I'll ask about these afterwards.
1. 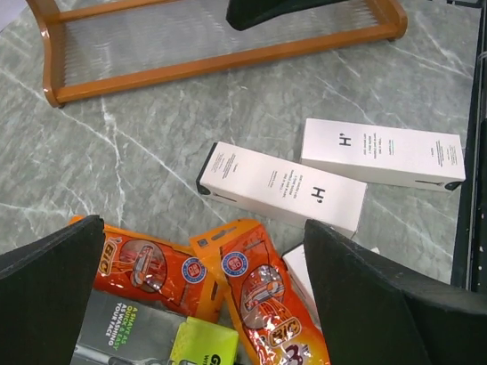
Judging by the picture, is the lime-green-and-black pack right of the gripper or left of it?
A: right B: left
B: left
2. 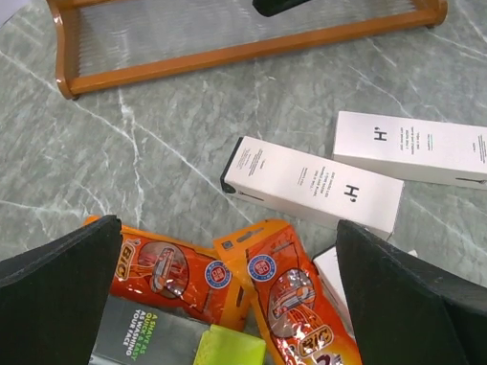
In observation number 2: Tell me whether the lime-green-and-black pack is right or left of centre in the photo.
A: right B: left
B: left
